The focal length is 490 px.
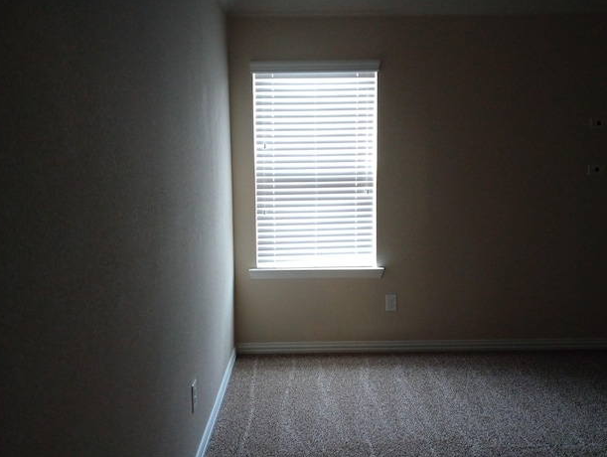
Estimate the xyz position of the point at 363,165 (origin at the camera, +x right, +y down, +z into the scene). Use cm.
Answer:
(44, -46, 361)

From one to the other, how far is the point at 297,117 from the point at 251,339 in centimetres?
167

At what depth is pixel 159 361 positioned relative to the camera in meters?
1.67

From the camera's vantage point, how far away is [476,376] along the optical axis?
324 centimetres

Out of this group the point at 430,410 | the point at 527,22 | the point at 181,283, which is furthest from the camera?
the point at 527,22

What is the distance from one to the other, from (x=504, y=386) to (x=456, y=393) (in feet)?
1.11

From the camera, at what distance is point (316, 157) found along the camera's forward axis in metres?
3.59

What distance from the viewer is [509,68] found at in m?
3.53

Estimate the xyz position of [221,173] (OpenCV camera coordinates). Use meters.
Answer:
(-0.51, -0.34, 3.07)

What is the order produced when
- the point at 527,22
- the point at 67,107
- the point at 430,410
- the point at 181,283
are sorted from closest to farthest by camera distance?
the point at 67,107, the point at 181,283, the point at 430,410, the point at 527,22

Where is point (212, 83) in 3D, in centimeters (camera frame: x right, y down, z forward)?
(-52, -82, 279)

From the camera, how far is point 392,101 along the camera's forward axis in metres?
3.53

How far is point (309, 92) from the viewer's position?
354cm

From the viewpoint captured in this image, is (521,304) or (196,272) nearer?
(196,272)

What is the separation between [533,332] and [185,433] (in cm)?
279

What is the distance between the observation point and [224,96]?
3.24m

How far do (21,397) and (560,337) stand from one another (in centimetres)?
380

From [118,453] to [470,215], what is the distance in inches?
117

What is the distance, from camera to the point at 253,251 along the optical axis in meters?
3.64

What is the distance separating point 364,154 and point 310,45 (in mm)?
862

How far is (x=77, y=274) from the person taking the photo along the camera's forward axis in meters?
1.05

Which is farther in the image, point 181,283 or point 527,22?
point 527,22

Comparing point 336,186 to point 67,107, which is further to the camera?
point 336,186
